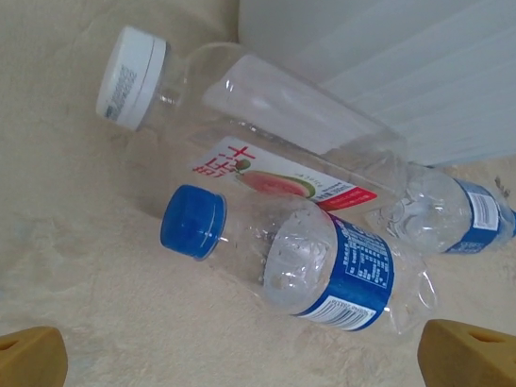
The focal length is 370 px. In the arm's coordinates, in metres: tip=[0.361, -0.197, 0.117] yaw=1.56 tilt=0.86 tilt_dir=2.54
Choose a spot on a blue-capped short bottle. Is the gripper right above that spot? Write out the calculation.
Blue-capped short bottle: at (318, 269)
Where the gripper would land: (127, 316)
Error right in the image ≈ 0.068 m
Error up in the image ≈ 0.022 m
Image right, in the arm's axes = (cos(yaw), sin(yaw)) = (cos(1.56), sin(1.56)) = (0.011, 1.000)
Image up, in the arm's axes = (-sin(yaw), cos(yaw)) = (-1.000, 0.011)
Move = error right × image right + error up × image up = 0.068 × (0.011, 1.000) + 0.022 × (-1.000, 0.011) = (-0.021, 0.068) m
New position = tip + move = (0.361, -0.197) + (-0.021, 0.068) = (0.340, -0.129) m
Length of the move = √((-0.021)² + 0.068²) = 0.071 m
Lined up (within 0.02 m)? 0.071 ≥ 0.02, so no
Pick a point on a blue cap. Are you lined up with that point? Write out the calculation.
Blue cap: at (196, 212)
Where the gripper would land: (127, 316)
Error right in the image ≈ 0.015 m
Error up in the image ≈ 0.045 m
Image right, in the arm's axes = (cos(yaw), sin(yaw)) = (cos(1.56), sin(1.56)) = (0.011, 1.000)
Image up, in the arm's axes = (-sin(yaw), cos(yaw)) = (-1.000, 0.011)
Move = error right × image right + error up × image up = 0.015 × (0.011, 1.000) + 0.045 × (-1.000, 0.011) = (-0.045, 0.015) m
New position = tip + move = (0.361, -0.197) + (-0.045, 0.015) = (0.316, -0.182) m
Length of the move = √((-0.045)² + 0.015²) = 0.047 m
Lined up (within 0.02 m)? 0.047 ≥ 0.02, so no
